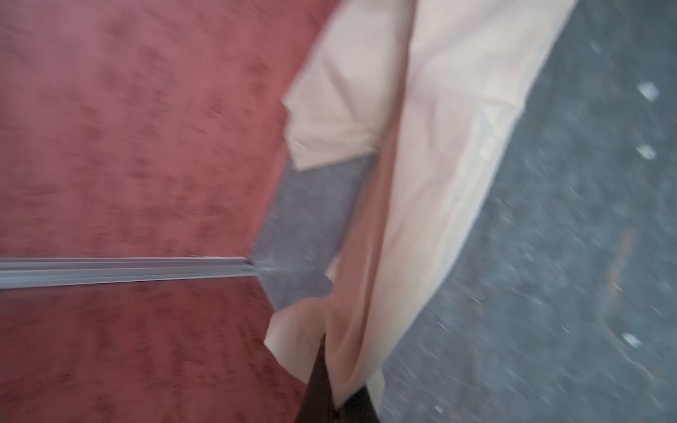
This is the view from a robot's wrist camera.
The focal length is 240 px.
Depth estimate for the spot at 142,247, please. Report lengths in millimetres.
around 505 mm

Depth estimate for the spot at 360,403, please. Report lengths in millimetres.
around 62 mm

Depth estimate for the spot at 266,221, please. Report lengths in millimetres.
around 601 mm

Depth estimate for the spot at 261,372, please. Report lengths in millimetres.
around 456 mm

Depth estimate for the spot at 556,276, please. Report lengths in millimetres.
around 226 mm

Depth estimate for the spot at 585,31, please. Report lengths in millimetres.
around 233 mm

